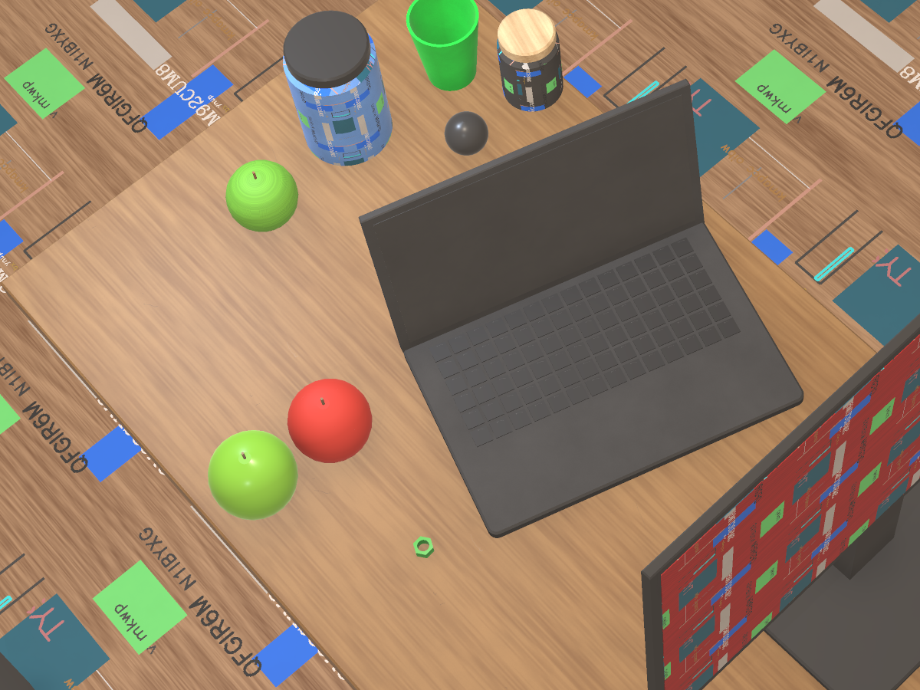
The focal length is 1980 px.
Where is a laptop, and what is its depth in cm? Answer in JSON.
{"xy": [575, 313], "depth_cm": 182.8}
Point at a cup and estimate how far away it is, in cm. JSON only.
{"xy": [445, 40], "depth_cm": 197.8}
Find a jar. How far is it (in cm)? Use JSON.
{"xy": [530, 60], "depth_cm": 187.3}
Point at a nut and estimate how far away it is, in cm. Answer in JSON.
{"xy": [420, 542], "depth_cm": 174.8}
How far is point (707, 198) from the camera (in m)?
2.788
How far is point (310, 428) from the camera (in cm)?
174.4
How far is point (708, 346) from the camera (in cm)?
180.0
